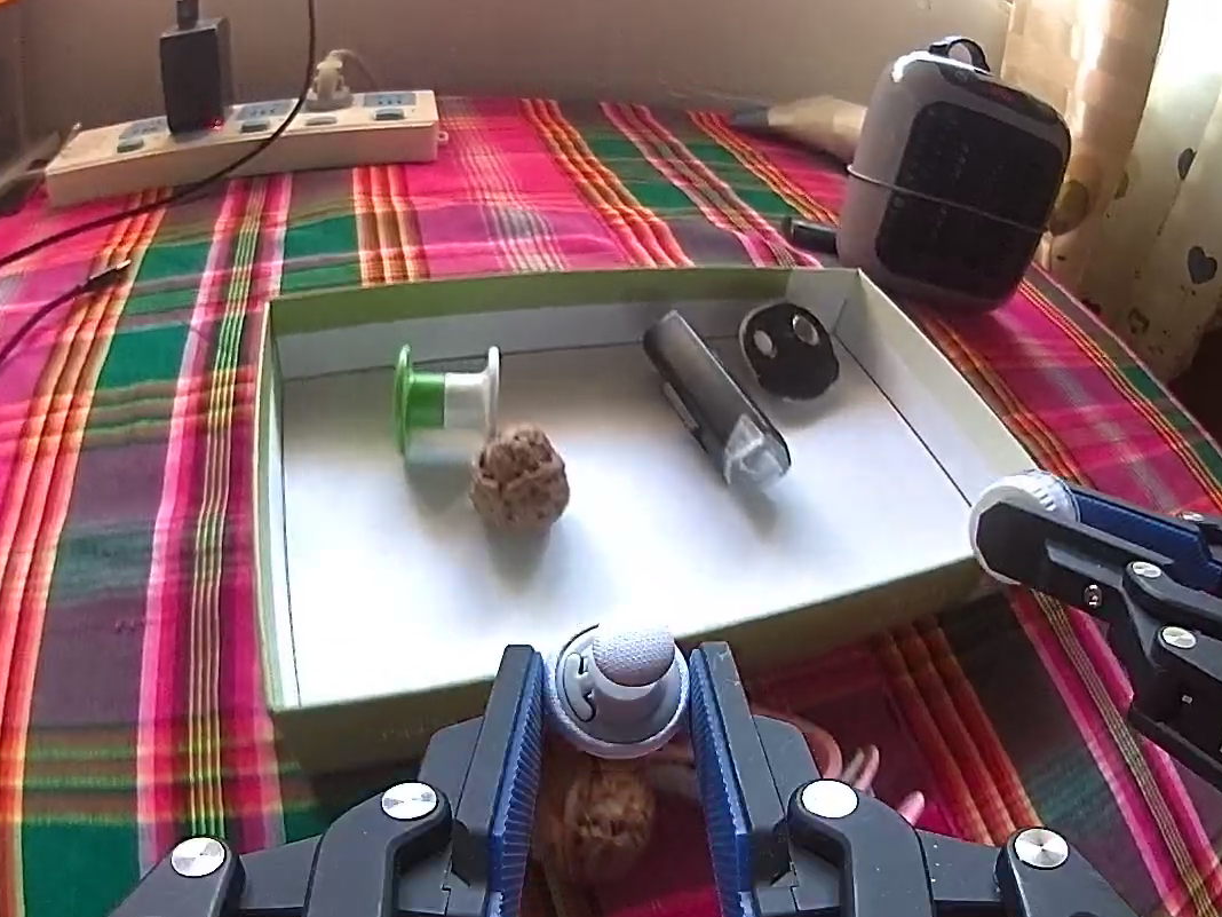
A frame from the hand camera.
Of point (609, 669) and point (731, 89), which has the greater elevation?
Point (609, 669)
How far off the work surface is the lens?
163mm
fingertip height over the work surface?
45mm
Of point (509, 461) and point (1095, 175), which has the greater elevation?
Point (1095, 175)
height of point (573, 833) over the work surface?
23mm
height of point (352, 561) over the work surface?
0mm
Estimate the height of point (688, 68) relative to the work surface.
32mm
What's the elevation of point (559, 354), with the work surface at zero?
0mm
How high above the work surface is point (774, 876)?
87mm
